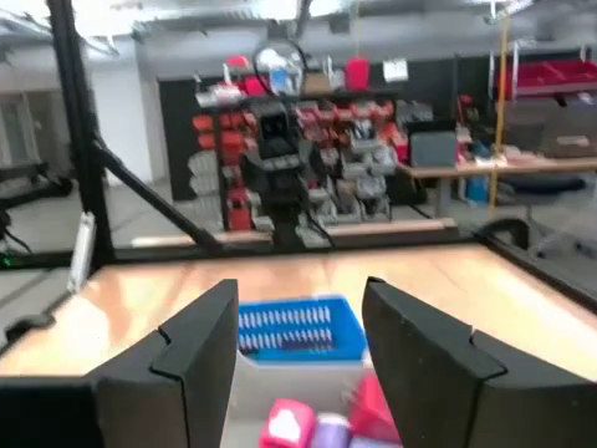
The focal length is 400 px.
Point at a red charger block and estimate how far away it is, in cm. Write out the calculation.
Position in the image: (292, 415)
Endpoints: (266, 423), (316, 423)
Apparent span = 316 − 266 = 50 px
Real span ≈ 3.7 cm
Depth = focal length × real span / apparent span = 400 × 3.7 / 50 = 29.6 cm
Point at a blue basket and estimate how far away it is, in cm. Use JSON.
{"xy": [304, 330], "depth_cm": 43.9}
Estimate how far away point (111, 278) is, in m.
0.702
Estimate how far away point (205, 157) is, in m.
2.741
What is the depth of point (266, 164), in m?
0.591
